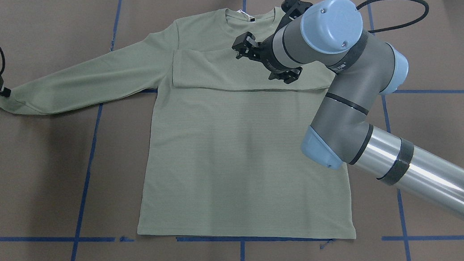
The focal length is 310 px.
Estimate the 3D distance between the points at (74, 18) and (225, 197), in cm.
74.1
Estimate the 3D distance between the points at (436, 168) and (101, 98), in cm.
82.5
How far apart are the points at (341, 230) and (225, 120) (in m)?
0.406
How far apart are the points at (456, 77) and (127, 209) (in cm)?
99.5
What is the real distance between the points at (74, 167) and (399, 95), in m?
0.914
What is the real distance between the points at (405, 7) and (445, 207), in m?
0.764
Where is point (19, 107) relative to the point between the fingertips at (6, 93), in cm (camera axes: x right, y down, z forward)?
1.3, 3.5, 2.7
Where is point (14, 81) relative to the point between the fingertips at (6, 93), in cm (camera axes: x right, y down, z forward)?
-3.1, -4.2, 6.8
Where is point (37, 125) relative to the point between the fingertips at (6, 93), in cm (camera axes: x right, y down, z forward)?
6.3, 8.5, 2.6
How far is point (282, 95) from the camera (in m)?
0.893
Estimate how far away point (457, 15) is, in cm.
99.6
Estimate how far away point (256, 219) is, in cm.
77.0
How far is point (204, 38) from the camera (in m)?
0.959
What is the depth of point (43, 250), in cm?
73.8
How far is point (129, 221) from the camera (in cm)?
76.7
